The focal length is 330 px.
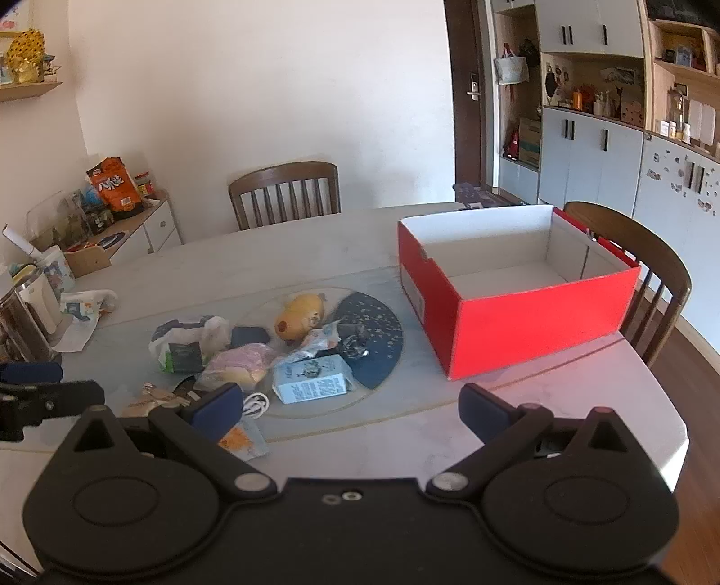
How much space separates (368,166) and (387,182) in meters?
0.114

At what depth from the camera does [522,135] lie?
231.7cm

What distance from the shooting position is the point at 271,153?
4.052ft

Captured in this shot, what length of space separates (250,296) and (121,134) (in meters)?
1.175

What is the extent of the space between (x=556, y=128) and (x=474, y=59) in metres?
1.147

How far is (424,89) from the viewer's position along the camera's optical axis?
1167 mm

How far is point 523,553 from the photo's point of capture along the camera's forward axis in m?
0.036

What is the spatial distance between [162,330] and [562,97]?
9.496ft

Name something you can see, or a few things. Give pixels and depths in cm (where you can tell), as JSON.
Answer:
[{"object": "light blue carton", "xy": [312, 380], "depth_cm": 33.3}, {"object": "dark blue placemat", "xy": [377, 341], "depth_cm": 41.4}, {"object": "yellow plush toy", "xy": [302, 318], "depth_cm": 40.4}, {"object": "tissue pack", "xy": [186, 344], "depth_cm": 38.7}, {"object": "open red box", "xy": [513, 293]}, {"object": "pink-wrapped bun", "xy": [240, 361], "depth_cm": 33.2}]

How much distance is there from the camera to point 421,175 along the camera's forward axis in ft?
4.582

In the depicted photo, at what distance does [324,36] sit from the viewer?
0.984 meters

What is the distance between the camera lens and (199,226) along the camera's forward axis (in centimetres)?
134.5

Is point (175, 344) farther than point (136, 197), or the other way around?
point (136, 197)

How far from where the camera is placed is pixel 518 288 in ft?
1.538

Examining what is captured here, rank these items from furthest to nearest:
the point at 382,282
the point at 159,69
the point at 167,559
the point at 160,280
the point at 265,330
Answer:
the point at 159,69 → the point at 160,280 → the point at 382,282 → the point at 265,330 → the point at 167,559

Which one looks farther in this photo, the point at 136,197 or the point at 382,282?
the point at 136,197

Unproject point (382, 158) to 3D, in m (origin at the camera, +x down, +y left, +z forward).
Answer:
(-0.634, -0.122, 1.328)

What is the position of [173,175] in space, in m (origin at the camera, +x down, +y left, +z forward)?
(-0.556, 0.759, 1.185)
